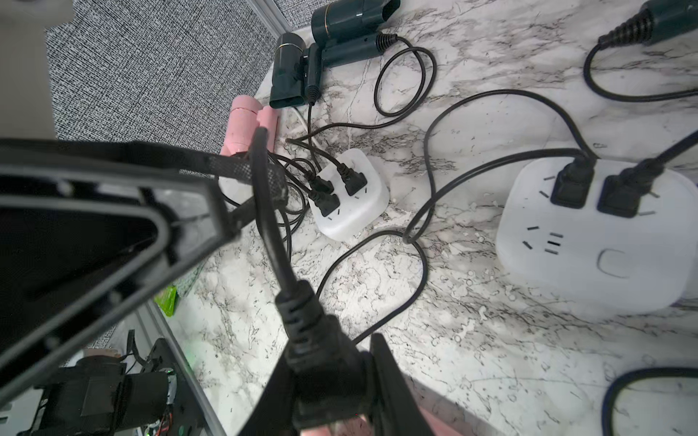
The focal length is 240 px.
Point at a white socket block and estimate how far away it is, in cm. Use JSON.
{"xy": [362, 208], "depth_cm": 28.6}
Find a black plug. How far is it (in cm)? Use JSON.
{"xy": [573, 182], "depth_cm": 16.9}
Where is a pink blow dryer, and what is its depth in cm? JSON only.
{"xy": [248, 117], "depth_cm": 49.7}
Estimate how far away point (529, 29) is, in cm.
29.0
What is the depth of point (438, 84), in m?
0.332
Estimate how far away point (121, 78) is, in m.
0.505
